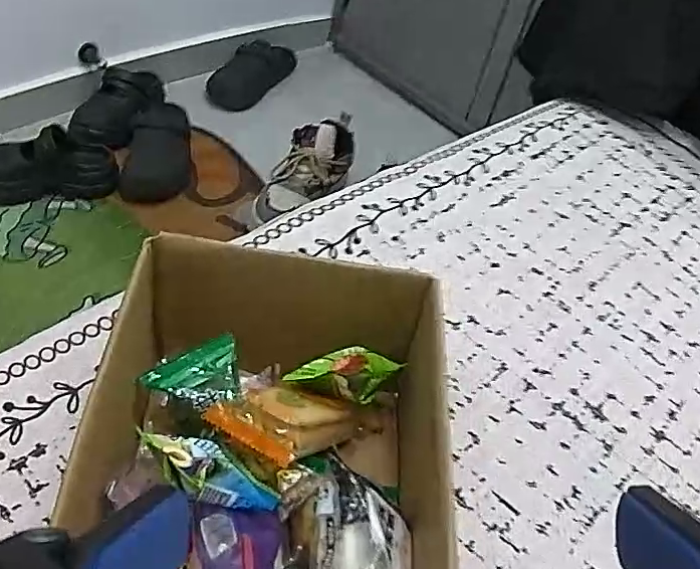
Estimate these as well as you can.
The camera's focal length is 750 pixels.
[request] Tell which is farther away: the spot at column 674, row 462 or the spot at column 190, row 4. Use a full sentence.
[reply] Measured from the camera, the farther of the spot at column 674, row 462 and the spot at column 190, row 4 is the spot at column 190, row 4.
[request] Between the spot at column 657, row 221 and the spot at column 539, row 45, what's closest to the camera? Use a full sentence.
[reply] Of the spot at column 657, row 221 and the spot at column 539, row 45, the camera is closer to the spot at column 657, row 221.
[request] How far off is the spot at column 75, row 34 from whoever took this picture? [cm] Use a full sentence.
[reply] The camera sees the spot at column 75, row 34 at a depth of 132.7 centimetres.
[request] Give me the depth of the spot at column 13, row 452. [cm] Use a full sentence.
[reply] The camera sees the spot at column 13, row 452 at a depth of 37.0 centimetres.
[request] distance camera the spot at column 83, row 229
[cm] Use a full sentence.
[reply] In camera coordinates, the spot at column 83, row 229 has a depth of 115.9 centimetres.
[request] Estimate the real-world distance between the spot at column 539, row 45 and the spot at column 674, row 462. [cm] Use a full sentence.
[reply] A string stretched from the spot at column 539, row 45 to the spot at column 674, row 462 would measure 66.9 centimetres.
